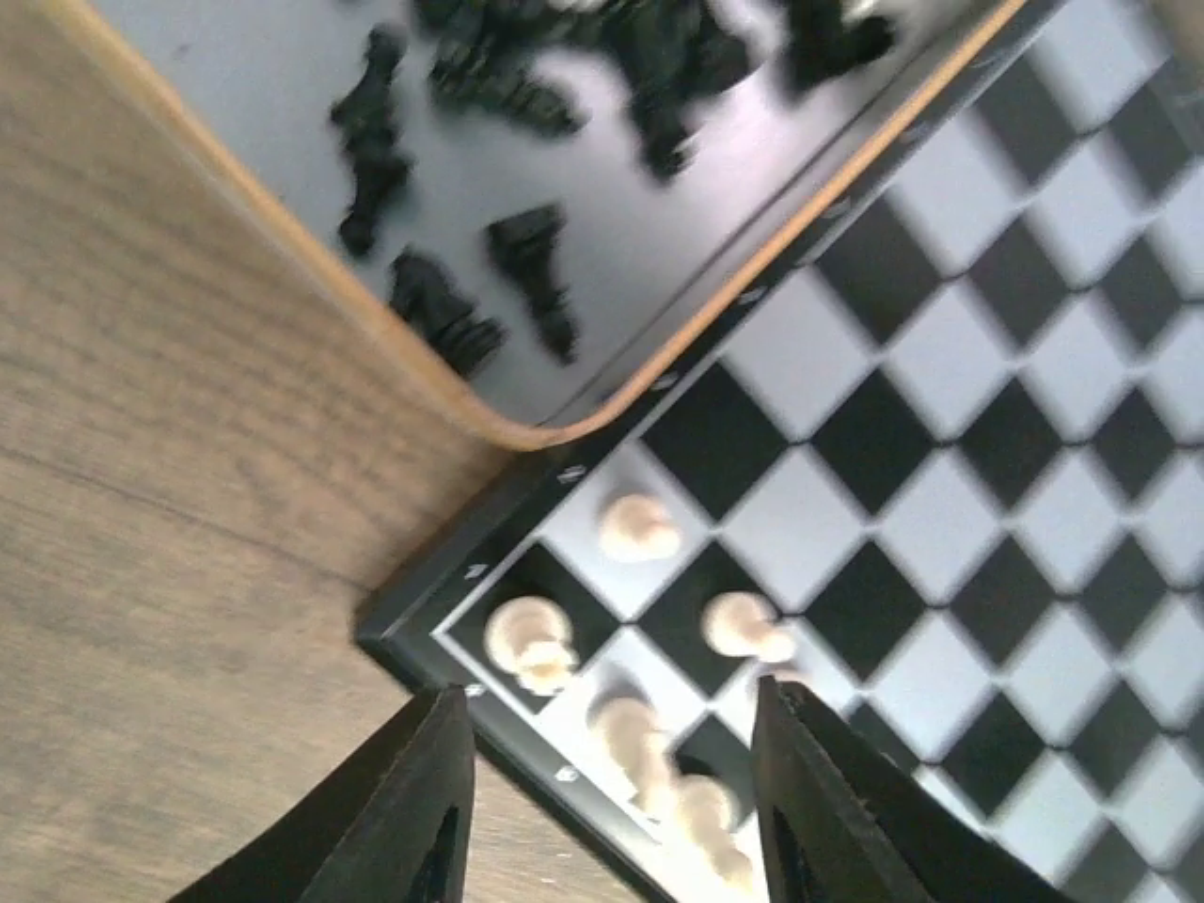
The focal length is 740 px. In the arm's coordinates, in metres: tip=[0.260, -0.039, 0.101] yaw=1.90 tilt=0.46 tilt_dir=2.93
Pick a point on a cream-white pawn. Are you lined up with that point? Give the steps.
Cream-white pawn: pixel (529, 631)
Going straight down, the gripper lands at: (529, 592)
Error right in the picture: about -0.001 m
Error up in the picture: about -0.007 m
Picture right, in the arm's axes = (cos(yaw), sin(yaw)) = (cos(1.90), sin(1.90)) = (-0.323, 0.946)
Picture up, in the arm's axes = (-sin(yaw), cos(yaw)) = (-0.946, -0.323)
Move = error right * picture right + error up * picture up = -0.001 * (-0.323, 0.946) + (-0.007) * (-0.946, -0.323) = (0.007, 0.001) m
Target = tip + move = (0.260, -0.039) + (0.007, 0.001) = (0.267, -0.038) m
Distance to move = sqrt(0.007^2 + 0.001^2) = 0.007 m
Lined up (within 0.02 m)? 0.007 < 0.02, so yes
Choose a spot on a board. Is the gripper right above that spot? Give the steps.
Board: pixel (930, 443)
Going straight down, the gripper lands at: (529, 592)
Error right in the picture: about 0.111 m
Error up in the picture: about 0.033 m
Picture right, in the arm's axes = (cos(yaw), sin(yaw)) = (cos(1.90), sin(1.90)) = (-0.323, 0.946)
Picture up, in the arm's axes = (-sin(yaw), cos(yaw)) = (-0.946, -0.323)
Move = error right * picture right + error up * picture up = 0.111 * (-0.323, 0.946) + 0.033 * (-0.946, -0.323) = (-0.067, 0.094) m
Target = tip + move = (0.260, -0.039) + (-0.067, 0.094) = (0.193, 0.055) m
Distance to move = sqrt((-0.067)^2 + 0.094^2) = 0.115 m
Lined up (within 0.02 m)? 0.115 >= 0.02, so no
